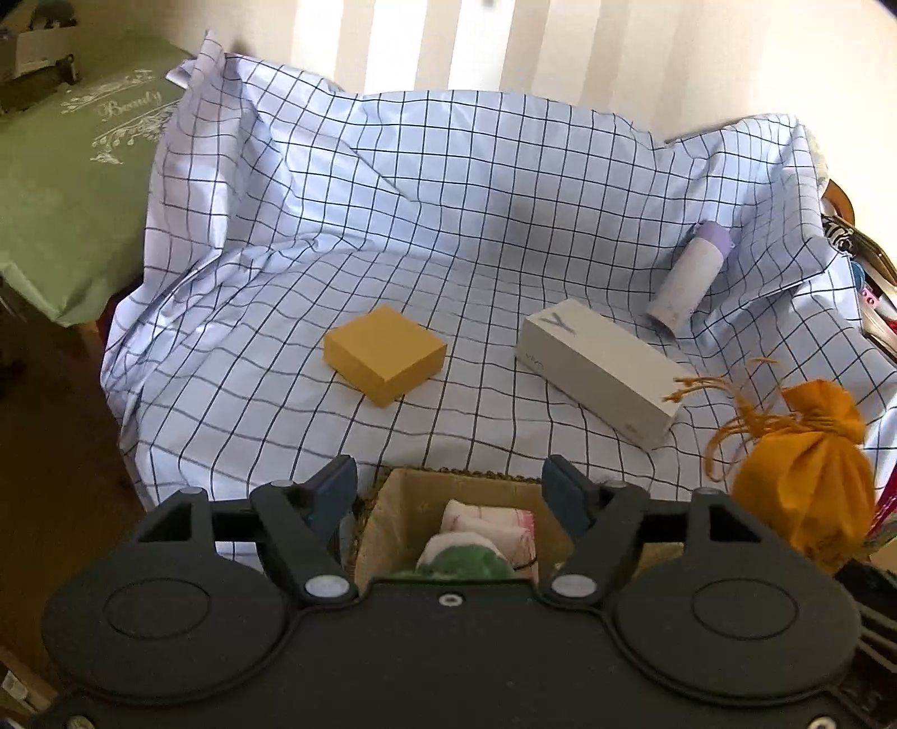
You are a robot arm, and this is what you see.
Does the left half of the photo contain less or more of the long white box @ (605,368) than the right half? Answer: less
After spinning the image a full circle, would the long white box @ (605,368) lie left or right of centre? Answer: right
